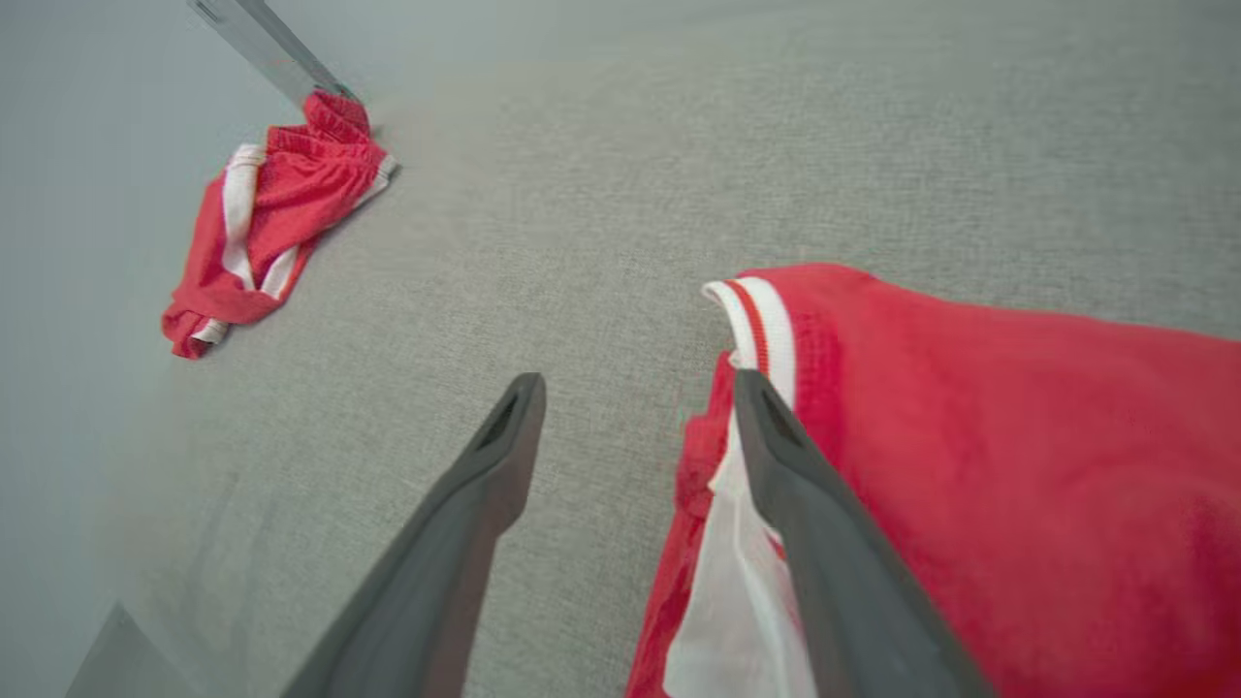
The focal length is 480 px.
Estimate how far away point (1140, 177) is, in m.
0.154
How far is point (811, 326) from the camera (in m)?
0.130
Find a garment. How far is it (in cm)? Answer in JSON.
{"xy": [291, 185], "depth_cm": 35.7}
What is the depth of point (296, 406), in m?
0.280
